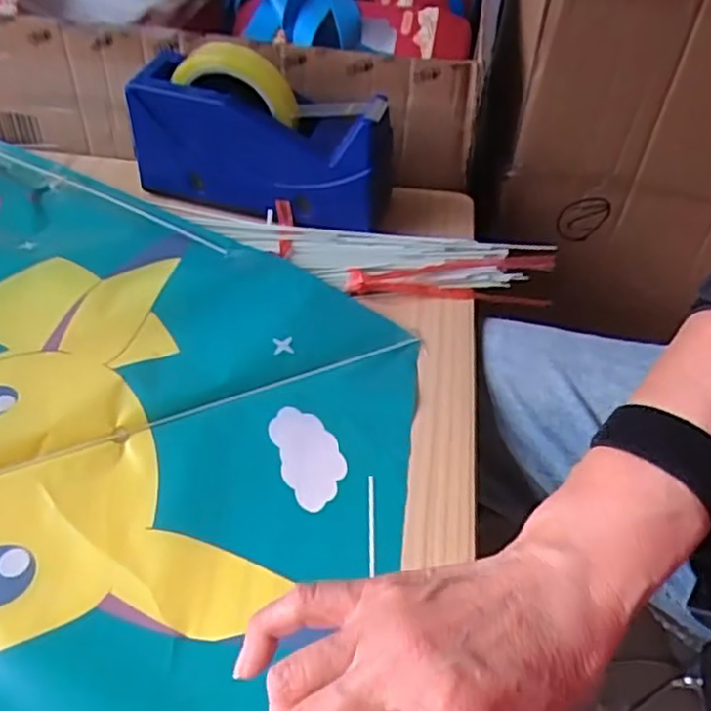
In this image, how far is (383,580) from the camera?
25.9 cm

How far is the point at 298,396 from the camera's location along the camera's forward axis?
451mm

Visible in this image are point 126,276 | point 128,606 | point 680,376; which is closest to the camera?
point 680,376

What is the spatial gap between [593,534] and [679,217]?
485 mm

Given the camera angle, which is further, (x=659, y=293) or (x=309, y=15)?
(x=659, y=293)

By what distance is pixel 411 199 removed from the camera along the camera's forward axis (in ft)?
1.980

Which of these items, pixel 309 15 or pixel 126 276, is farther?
pixel 309 15

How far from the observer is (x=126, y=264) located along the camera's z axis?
1.699ft

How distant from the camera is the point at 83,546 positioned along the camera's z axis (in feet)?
1.237

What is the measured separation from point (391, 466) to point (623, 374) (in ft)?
0.558

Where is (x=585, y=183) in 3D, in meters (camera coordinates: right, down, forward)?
(0.209, -0.157, 0.629)

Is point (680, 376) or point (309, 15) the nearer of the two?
point (680, 376)

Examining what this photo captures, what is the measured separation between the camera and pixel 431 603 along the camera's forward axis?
244mm

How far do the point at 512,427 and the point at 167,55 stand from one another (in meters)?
0.408

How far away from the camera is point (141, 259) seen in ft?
1.711

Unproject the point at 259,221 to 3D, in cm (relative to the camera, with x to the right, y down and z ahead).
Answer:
(-7.9, -11.0, 56.8)

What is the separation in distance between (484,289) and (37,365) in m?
0.322

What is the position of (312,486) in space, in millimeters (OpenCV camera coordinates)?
(-26, 77, 407)

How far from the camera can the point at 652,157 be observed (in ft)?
1.968

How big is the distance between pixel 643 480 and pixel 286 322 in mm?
280

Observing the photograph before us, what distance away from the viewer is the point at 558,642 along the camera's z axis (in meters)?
0.235

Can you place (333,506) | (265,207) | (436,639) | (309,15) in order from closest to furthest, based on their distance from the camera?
(436,639) < (333,506) < (265,207) < (309,15)

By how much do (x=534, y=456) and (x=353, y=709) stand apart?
0.272 metres
